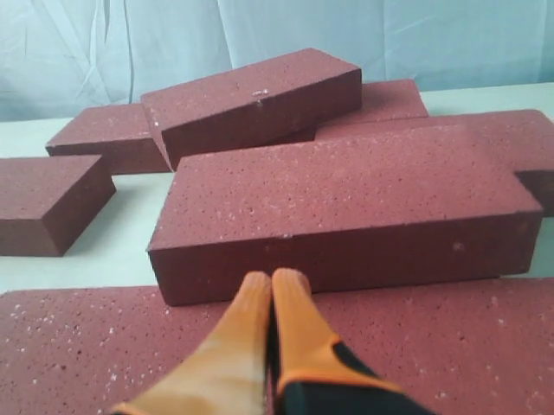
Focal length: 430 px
Is the top brick at (x=346, y=199) positioned to the left or right of the gripper in this frame? -> right
What is the tilted brick at (x=252, y=104)'s position relative to the fingertips, in the tool frame, in cm? A rough figure will do. Say it as you would aloud. -> left by two centimetres, up by zero centimetres and forward by thirty-four centimetres
How far does the arm still need to advance before the fingertips are even with the top brick at (x=346, y=199), in cm? A rough figure will do. Say it as you would aloud. -> sixteen centimetres
